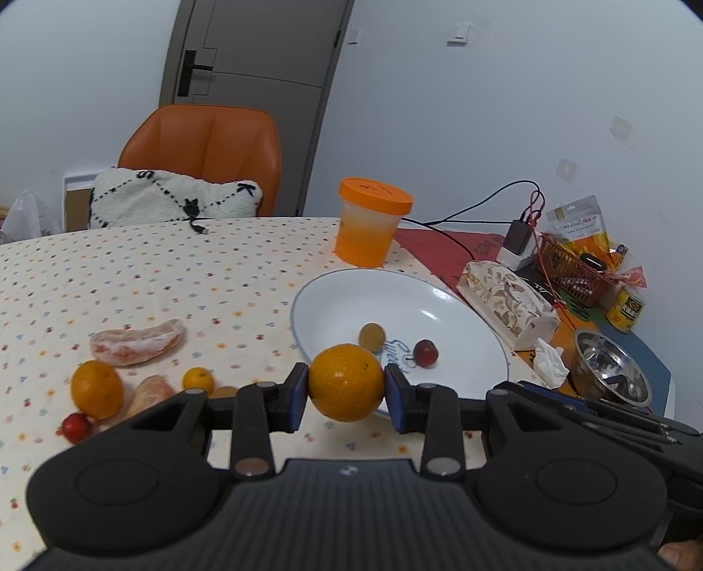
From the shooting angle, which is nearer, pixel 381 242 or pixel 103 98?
pixel 381 242

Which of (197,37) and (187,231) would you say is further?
(197,37)

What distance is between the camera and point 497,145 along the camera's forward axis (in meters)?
0.83

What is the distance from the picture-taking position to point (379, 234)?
1.419ft

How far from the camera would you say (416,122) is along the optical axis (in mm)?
1086

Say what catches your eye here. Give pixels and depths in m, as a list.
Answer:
- orange-lidded container (369,222): 0.417 m
- brownish round fruit (371,337): 0.291 m
- orange chair (206,149): 0.792 m
- white plate (352,294): 0.343 m
- red fruit (425,353): 0.291 m
- tissue box (505,303): 0.375 m

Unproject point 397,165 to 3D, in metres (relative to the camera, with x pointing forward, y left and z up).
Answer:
(1.211, -0.194, 0.506)

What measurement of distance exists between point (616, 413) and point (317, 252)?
0.40m

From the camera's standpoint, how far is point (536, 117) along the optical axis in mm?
703

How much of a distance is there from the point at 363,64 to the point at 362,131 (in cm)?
35.9

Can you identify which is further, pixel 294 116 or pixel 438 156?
pixel 294 116

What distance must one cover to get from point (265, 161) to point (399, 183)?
0.61 m

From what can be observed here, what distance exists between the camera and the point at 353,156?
56.41 inches

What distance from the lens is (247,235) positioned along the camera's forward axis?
454 millimetres

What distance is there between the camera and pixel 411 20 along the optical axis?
983mm

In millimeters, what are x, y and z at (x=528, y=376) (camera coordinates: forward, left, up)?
(314, -198, -91)

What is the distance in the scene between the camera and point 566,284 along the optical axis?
61.3 cm

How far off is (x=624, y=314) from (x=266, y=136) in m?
0.97
